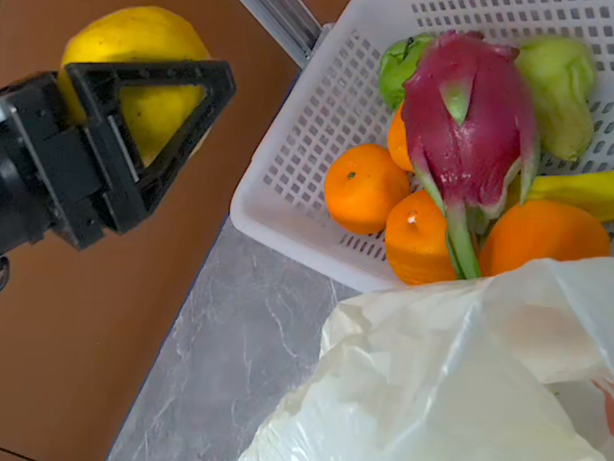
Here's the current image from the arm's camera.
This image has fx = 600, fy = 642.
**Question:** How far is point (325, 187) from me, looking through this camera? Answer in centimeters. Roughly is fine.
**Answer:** roughly 58 cm

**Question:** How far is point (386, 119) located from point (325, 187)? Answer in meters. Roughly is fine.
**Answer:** roughly 0.11 m

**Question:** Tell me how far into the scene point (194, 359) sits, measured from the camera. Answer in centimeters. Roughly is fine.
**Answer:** roughly 66 cm

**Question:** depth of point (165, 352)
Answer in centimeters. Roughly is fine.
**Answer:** roughly 70 cm

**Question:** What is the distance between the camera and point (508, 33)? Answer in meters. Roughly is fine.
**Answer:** roughly 0.52 m

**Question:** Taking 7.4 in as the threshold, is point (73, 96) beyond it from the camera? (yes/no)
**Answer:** yes

